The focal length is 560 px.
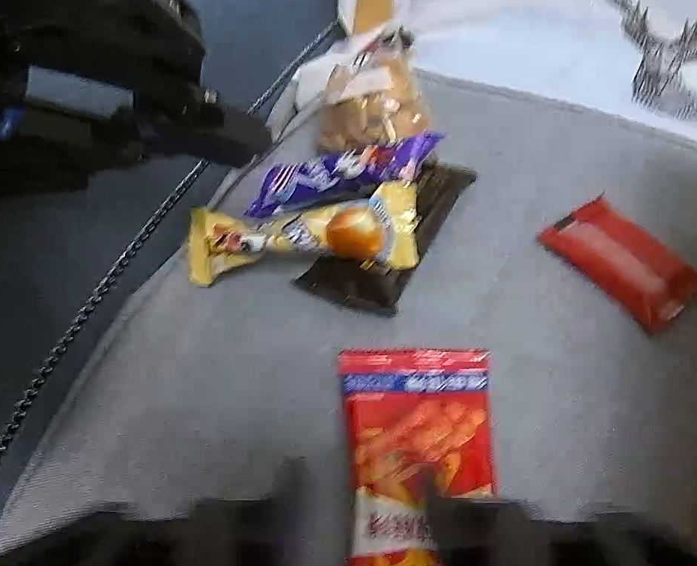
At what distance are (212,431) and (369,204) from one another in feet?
0.398

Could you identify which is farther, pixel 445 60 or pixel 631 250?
pixel 445 60

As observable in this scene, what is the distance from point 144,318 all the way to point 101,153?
86 mm

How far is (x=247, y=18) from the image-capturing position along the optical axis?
334 mm

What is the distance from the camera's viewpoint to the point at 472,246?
0.891 feet

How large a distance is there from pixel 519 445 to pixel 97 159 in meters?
0.202

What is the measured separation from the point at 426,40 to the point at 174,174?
0.251m

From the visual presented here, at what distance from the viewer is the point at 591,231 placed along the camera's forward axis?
265mm

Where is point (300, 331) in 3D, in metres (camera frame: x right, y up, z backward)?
(-0.021, -0.021, -0.248)

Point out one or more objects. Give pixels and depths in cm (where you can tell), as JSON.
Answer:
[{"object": "long red packet", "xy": [415, 424]}, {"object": "grey cushion", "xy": [517, 198], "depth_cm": 29.0}, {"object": "purple packet", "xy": [345, 168], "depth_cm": 26.8}, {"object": "dark wrapper", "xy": [367, 281], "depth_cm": 25.1}, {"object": "small red packet", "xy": [623, 261], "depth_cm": 25.1}, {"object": "yellow packet", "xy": [292, 235], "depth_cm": 25.8}]

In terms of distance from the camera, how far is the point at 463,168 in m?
0.307

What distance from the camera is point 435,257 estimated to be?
10.62 inches

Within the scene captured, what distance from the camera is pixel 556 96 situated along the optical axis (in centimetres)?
35.7

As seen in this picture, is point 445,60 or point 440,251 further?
point 445,60

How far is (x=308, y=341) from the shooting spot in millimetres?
244

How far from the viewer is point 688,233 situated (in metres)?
0.268

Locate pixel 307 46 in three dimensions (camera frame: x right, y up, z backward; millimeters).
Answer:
(-30, 170, -375)

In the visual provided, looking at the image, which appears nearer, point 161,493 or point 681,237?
point 161,493
